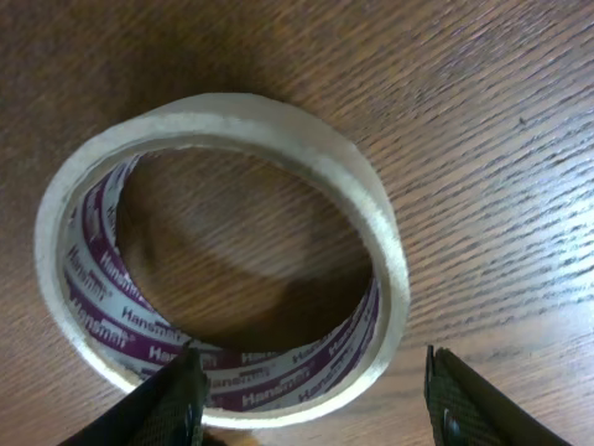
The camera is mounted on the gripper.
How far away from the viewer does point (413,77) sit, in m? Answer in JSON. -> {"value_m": 0.094}
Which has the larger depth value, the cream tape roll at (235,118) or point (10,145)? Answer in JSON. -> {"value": "point (10,145)"}
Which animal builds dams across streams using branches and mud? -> Beavers build dams across streams with branches and mud.
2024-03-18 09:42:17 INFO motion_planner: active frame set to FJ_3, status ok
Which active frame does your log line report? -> FJ_3
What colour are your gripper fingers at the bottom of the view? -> Black.
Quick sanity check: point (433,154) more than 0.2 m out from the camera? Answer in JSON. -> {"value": false}
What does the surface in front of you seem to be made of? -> It seems to be made of wood, or something with a wood-grain finish.
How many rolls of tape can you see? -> Just one.
